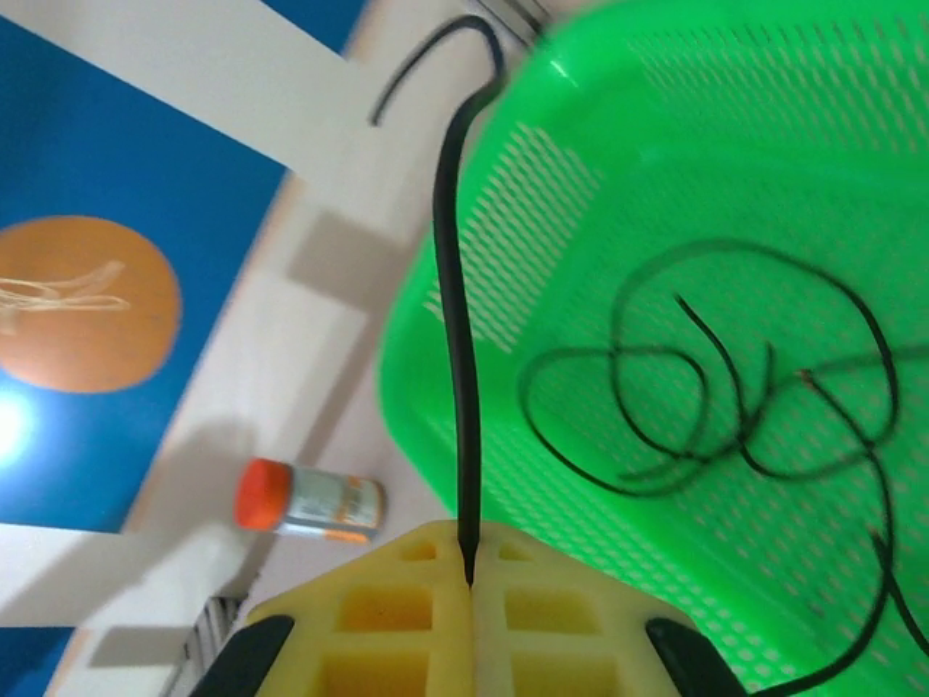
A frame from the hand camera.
**Could a parallel gripper set to 0.03 m close around the bottle?**
No

**Okay, and how long is the bottle? A rough figure will do.**
0.11 m

**Range to the bottle? A rough figure will do.**
0.41 m

**How far does the green basket at (665,124) sit from the bottle at (285,500)? A rough figure will do.**
0.35 m

